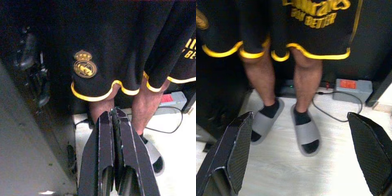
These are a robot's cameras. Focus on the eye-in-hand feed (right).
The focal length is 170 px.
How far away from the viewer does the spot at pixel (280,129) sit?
82.3 centimeters

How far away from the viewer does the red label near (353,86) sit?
81.4 centimeters

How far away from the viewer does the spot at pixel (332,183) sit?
69.1 centimeters

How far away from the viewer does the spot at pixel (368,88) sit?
80.7 centimeters

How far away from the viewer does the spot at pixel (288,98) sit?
91.4 centimeters

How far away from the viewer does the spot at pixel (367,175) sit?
8.8 centimeters

